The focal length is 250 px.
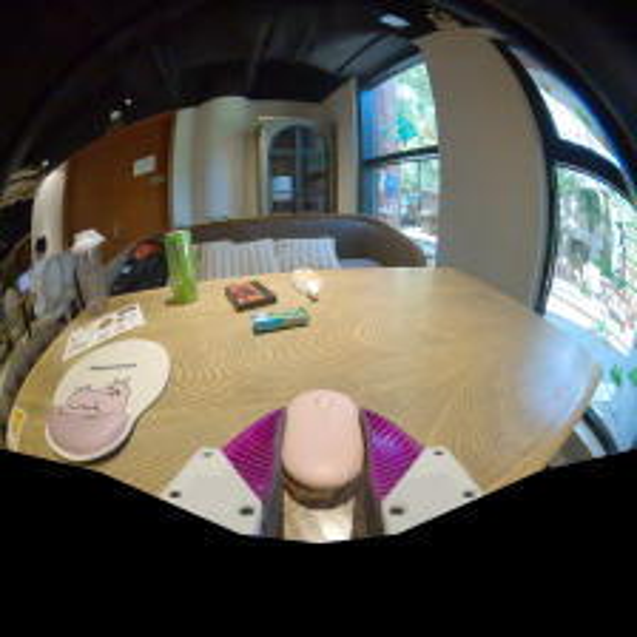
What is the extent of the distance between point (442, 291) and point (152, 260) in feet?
4.874

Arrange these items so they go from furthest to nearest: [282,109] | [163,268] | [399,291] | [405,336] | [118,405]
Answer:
[282,109]
[163,268]
[399,291]
[405,336]
[118,405]

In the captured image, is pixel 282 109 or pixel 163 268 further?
pixel 282 109

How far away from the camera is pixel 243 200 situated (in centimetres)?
255.2

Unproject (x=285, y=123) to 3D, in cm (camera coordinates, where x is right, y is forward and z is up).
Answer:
(-34.6, 198.0, 202.6)

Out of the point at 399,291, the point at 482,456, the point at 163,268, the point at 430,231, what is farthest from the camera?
the point at 430,231

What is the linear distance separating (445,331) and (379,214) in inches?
81.94

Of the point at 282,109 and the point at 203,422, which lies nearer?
the point at 203,422

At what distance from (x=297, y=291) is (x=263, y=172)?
2240 millimetres

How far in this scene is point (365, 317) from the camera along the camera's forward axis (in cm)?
40.1

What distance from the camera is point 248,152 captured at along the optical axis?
232.4 cm

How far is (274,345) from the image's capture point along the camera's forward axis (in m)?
0.328

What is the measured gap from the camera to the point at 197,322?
38.7cm

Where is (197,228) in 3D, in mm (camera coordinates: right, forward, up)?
(-781, 1394, 573)

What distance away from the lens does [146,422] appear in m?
0.190

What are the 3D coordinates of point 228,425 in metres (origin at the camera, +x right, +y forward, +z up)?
(-0.083, 0.204, -0.099)

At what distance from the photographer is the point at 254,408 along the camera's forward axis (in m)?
0.226

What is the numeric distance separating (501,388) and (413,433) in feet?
0.462

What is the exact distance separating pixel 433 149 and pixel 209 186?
233.5 cm

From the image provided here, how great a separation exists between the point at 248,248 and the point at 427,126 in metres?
1.536

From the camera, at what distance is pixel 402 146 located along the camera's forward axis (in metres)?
1.580

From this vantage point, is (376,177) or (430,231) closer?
(430,231)

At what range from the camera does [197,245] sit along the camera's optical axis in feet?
4.293
